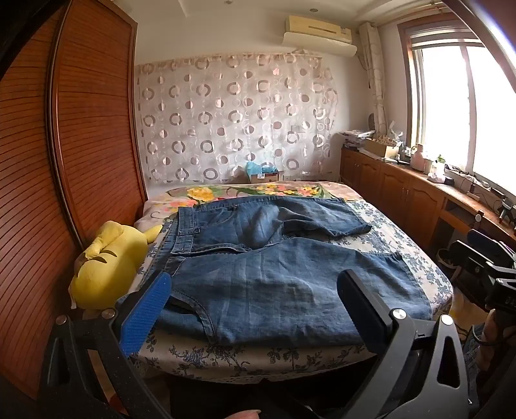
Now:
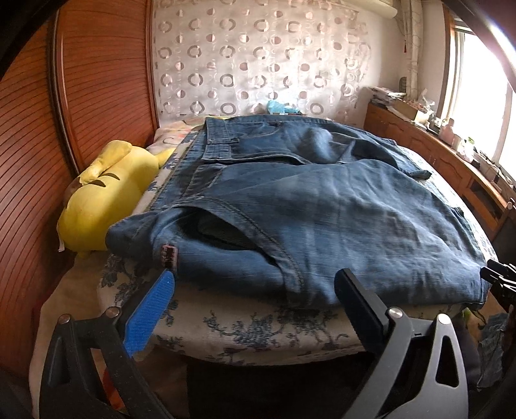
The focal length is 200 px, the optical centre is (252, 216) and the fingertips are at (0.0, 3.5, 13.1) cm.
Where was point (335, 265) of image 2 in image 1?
[236, 322]
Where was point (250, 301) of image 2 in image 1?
[193, 340]
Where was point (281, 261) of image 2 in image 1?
[203, 320]
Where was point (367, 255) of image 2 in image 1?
[264, 315]
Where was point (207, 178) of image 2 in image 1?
[173, 267]
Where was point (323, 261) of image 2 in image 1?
[229, 320]
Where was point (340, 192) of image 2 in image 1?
[249, 276]
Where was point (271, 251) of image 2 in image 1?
[201, 315]
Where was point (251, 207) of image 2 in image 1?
[191, 291]
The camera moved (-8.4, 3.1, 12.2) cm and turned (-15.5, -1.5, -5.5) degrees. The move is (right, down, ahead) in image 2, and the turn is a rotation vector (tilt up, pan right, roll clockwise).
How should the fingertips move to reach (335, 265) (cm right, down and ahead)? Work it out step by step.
Same point in image 1: (236, 322)
Lens distortion: too large to triangulate
Depth by eye ≈ 13.7 cm
Right of the camera ≈ 6.2 cm
Down from the camera ≈ 3.7 cm
From the fingertips = (right, down, depth) − fingertips = (6.2, 3.7, 13.7) − (0.0, 3.5, 13.1) = (6.2, 0.2, 0.6) cm
Between the fingers? no
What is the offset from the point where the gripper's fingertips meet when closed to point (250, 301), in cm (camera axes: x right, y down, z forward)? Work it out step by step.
Same point in image 1: (193, 340)
Lens distortion: too large to triangulate
Depth by eye ≈ 13.7 cm
Right of the camera ≈ -0.1 cm
Down from the camera ≈ 6.2 cm
From the fingertips = (right, down, depth) − fingertips = (-0.1, 6.2, 13.7) − (0.0, 3.5, 13.1) = (-0.1, 2.7, 0.6) cm
Between the fingers? no
